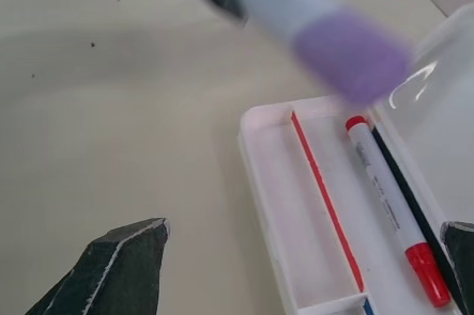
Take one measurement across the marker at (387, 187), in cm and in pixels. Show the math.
Physical span ~ 12.5 cm
Endpoints: (353, 116), (443, 305)
Apparent span = sqrt((443 - 353)**2 + (305 - 116)**2) = 209 px
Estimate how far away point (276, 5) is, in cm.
18.7
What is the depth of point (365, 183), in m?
0.259
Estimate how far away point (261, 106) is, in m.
0.291
